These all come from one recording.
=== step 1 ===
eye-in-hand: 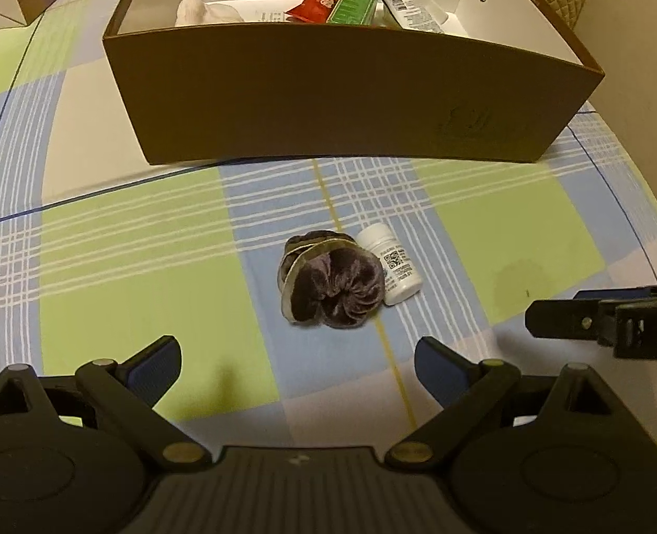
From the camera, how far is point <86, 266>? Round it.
0.23 meters
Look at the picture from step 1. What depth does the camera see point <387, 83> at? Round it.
0.22 meters
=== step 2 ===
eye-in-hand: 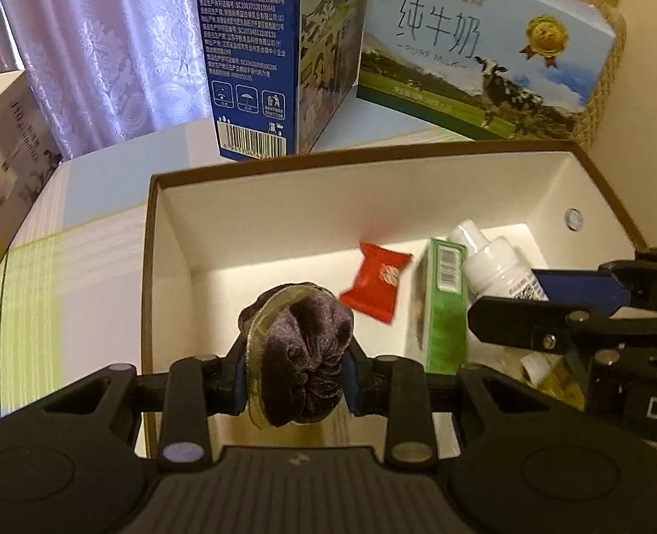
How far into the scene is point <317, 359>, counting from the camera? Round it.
0.13 meters
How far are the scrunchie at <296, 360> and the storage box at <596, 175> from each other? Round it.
0.30 meters
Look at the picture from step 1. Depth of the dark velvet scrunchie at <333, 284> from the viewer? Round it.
0.21 meters
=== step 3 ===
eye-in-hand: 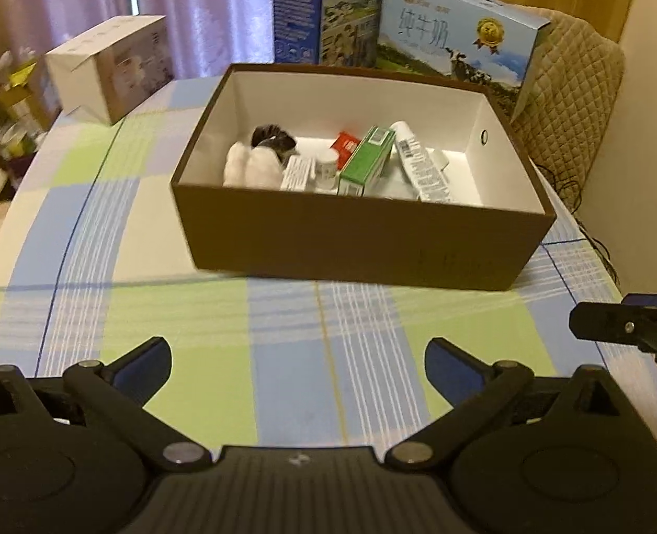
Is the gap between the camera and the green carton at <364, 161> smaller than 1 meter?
Yes
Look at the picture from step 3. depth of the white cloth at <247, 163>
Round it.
0.41 meters
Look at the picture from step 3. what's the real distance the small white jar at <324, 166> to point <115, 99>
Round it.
0.37 meters
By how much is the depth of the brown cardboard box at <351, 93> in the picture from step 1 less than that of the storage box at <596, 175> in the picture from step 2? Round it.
0.04 meters
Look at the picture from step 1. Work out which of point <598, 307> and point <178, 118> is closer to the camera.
Point <598, 307>
